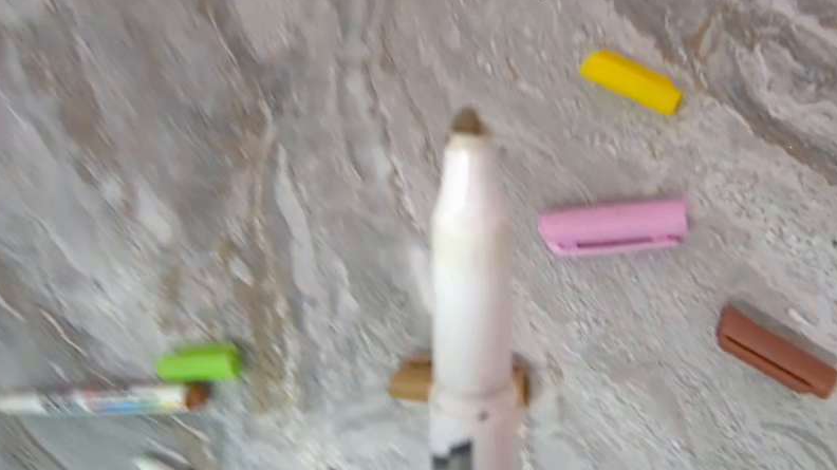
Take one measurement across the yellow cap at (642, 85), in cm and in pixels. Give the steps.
Actual span ~ 4.0 cm
Edges: (586, 60), (680, 102)
Span in the image = sqrt((680 - 586)**2 + (102 - 60)**2) = 103 px
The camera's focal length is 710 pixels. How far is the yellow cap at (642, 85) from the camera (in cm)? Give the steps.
Distance = focal length * actual span / span in the image = 710 * 4.0 / 103 = 27.6 cm
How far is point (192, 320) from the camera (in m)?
0.342
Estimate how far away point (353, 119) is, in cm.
33.5
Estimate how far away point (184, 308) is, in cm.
34.5
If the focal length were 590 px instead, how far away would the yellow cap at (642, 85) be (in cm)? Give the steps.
Distance = focal length * actual span / span in the image = 590 * 4.0 / 103 = 22.9 cm
